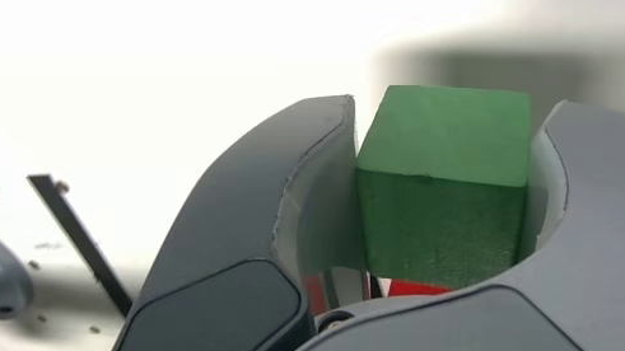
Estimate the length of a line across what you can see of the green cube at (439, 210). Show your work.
Actual span ≈ 5.0 cm
Endpoints: (434, 285), (449, 86)
Apparent span = √((449 − 434)² + (285 − 86)²) = 200 px
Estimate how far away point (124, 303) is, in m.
0.354
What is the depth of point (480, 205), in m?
0.106
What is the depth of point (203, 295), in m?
0.070
